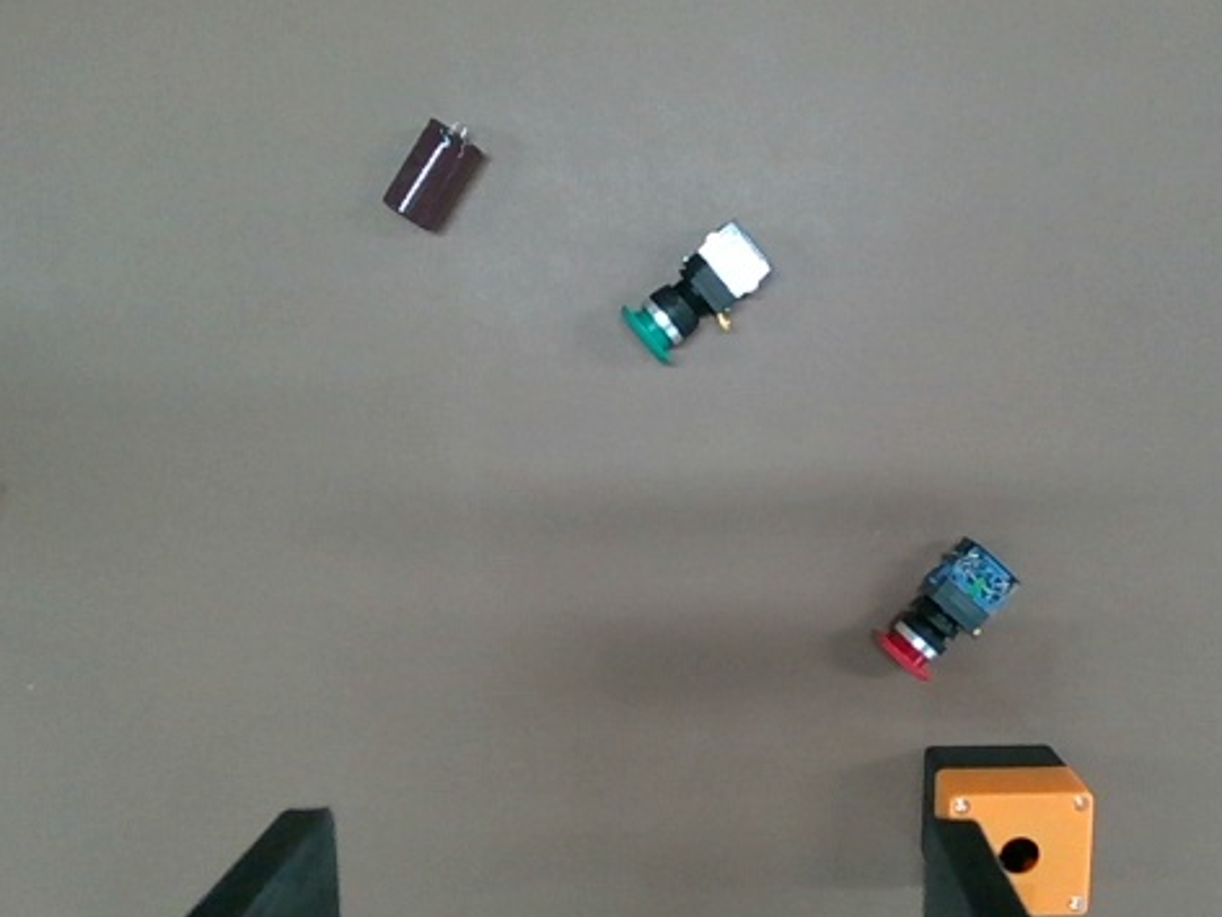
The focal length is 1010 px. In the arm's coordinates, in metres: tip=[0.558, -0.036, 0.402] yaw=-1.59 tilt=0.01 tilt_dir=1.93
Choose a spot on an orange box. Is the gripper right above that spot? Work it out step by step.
Orange box: at (1023, 827)
Going straight down, the gripper lands at: (683, 494)
Offset right in the image ≈ 0.179 m
Offset up in the image ≈ -0.175 m
Image right, in the arm's axes = (cos(yaw), sin(yaw)) = (cos(-1.59), sin(-1.59)) = (-0.019, -1.000)
Image up, in the arm's axes = (-sin(yaw), cos(yaw)) = (1.000, -0.019)
Move = offset right × image right + offset up × image up = 0.179 × (-0.019, -1.000) + (-0.175) × (1.000, -0.019) = (-0.178, -0.176) m
New position = tip + move = (0.558, -0.036) + (-0.178, -0.176) = (0.380, -0.212) m
Distance to move = √((-0.178)² + (-0.176)²) = 0.250 m
Lined up (within 0.02 m)? 0.250 ≥ 0.02, so no
